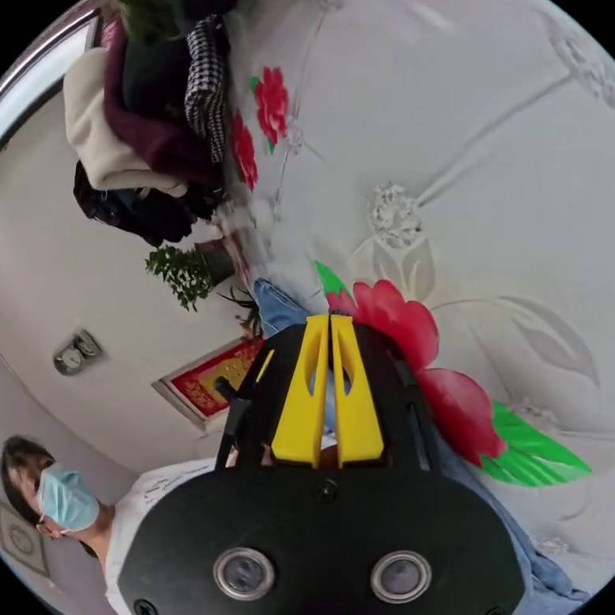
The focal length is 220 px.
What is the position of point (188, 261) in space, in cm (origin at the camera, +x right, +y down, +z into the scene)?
(-64.3, -25.0, 108.4)

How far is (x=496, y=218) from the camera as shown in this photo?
0.062 meters

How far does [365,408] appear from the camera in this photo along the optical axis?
6.8 centimetres

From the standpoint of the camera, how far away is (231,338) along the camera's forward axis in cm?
186.7

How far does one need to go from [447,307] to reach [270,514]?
0.116 m

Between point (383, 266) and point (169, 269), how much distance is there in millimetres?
1221

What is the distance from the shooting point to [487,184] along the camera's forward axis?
59 mm

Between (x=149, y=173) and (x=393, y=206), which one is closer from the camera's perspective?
(x=393, y=206)

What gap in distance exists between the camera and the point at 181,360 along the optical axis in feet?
5.697

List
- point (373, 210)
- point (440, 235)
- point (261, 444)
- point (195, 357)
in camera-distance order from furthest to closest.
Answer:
point (195, 357) → point (373, 210) → point (440, 235) → point (261, 444)

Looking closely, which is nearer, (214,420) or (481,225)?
(481,225)

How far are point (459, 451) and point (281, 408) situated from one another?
0.468 ft

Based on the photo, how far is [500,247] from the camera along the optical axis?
0.065 m

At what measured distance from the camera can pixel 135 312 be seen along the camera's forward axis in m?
1.403

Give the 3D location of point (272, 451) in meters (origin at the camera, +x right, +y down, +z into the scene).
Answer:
(-0.011, 0.044, 0.058)

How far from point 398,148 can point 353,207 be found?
0.188 ft

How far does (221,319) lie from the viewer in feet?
5.763

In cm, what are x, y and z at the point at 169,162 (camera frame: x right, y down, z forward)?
(-23.4, -24.5, 28.6)

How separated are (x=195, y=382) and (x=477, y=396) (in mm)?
2284

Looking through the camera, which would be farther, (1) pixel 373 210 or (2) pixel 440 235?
(1) pixel 373 210

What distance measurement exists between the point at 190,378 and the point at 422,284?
2.235 meters

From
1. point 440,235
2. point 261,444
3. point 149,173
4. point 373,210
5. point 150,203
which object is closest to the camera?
point 261,444

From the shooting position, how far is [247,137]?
0.914 feet
